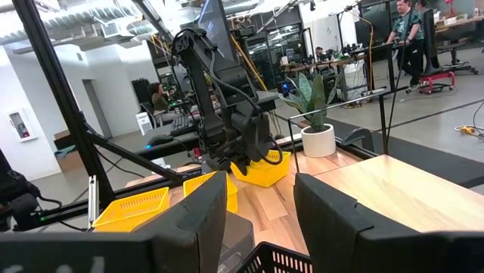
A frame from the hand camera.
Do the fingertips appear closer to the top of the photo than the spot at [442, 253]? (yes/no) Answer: Yes.
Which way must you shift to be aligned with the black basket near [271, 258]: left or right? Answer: For the black basket near [271, 258], it's right.
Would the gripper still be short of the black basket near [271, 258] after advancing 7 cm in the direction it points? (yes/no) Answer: yes
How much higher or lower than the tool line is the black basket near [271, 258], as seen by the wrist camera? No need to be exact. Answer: Nudge it 22 cm down.
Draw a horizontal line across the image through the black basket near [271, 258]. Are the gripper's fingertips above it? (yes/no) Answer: Yes.
